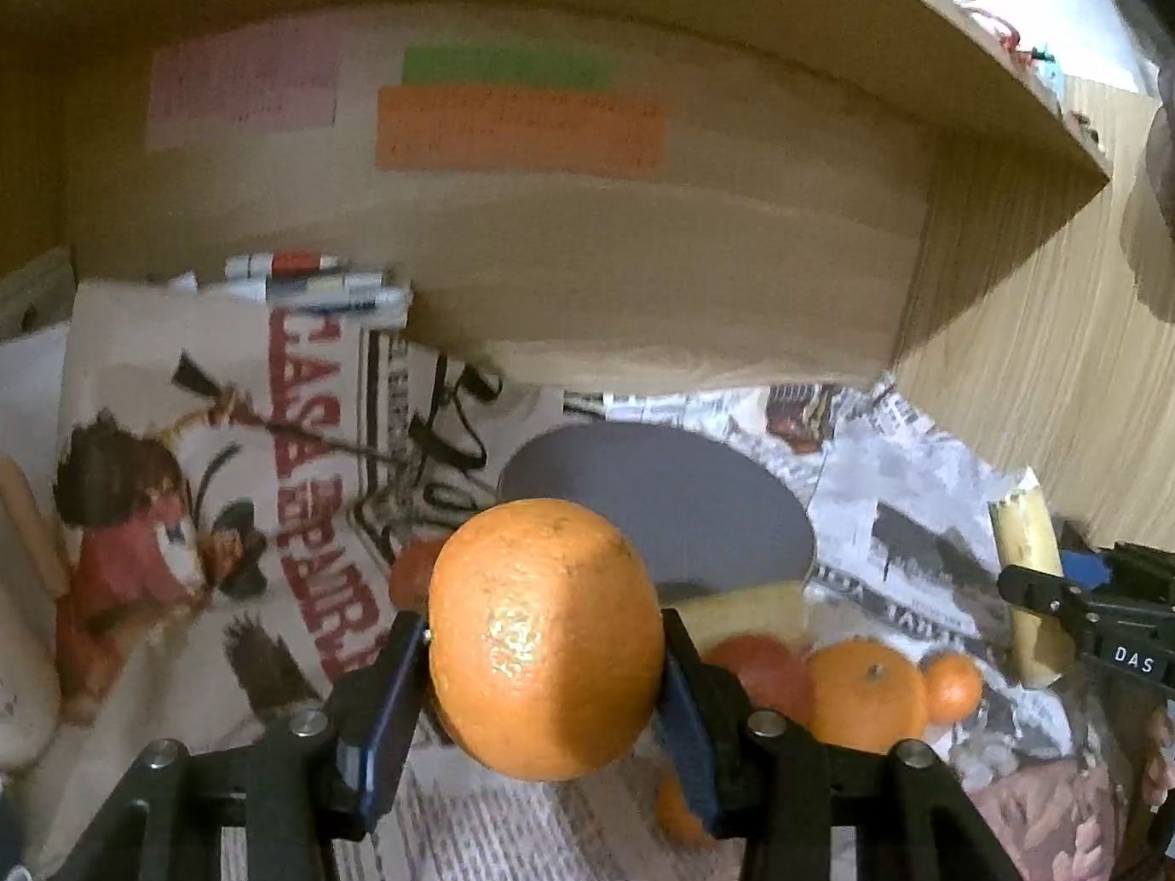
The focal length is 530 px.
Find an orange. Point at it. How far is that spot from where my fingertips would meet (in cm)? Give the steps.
Where the fingertips would meet: at (538, 626), depth ≈ 13.1 cm
Orange: at (545, 618), depth ≈ 9.0 cm
Forward = object depth - fingertip depth = 9.0 - 13.1 = -4.1 cm
Right of the fingertips ≈ 0.1 cm
Down from the fingertips ≈ -1.2 cm
Distance = sqrt(forward^2 + right^2 + down^2) = sqrt((-4.1)^2 + 0.1^2 + (-1.2)^2) = 4.3 cm
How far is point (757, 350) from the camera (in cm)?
43.9
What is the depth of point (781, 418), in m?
0.463
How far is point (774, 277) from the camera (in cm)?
39.9
